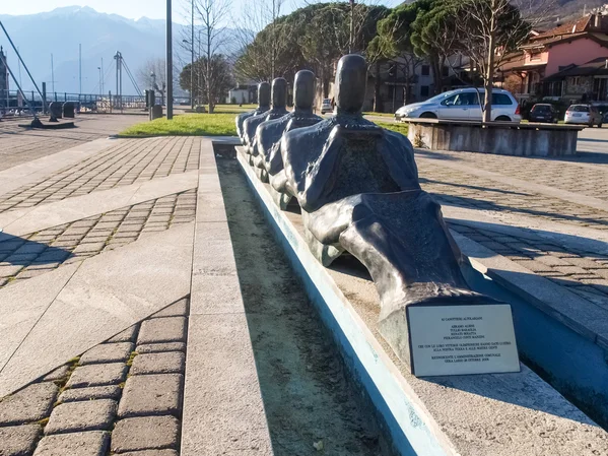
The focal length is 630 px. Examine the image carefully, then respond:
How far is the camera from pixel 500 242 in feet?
19.0

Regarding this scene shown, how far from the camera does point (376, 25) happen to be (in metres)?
43.7

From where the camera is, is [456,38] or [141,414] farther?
[456,38]

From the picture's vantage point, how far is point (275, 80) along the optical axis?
865 centimetres

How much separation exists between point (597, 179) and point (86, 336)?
387 inches

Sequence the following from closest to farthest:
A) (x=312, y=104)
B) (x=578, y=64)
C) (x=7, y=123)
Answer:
(x=312, y=104) < (x=7, y=123) < (x=578, y=64)

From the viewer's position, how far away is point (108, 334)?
3.56 meters

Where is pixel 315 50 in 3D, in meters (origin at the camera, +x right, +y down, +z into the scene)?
(0.82, -13.03, 46.12)

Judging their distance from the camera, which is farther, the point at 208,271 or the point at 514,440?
the point at 208,271

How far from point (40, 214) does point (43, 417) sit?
4.67 meters

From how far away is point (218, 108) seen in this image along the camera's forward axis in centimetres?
4929

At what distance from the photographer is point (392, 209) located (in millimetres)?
3613

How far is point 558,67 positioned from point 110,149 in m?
38.3

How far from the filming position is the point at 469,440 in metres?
2.25

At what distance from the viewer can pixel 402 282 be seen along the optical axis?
3060mm

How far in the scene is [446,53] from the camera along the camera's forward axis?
33.1 meters

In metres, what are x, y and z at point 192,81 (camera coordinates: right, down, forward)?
(-8.12, -10.63, 45.73)

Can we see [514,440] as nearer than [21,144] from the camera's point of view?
Yes

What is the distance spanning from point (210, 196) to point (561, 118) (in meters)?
34.5

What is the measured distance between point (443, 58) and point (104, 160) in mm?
30529

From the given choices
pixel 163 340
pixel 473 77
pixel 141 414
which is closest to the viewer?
pixel 141 414

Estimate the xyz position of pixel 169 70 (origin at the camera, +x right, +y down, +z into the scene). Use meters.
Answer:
(-5.54, -6.46, 25.82)

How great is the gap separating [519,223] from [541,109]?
2751cm
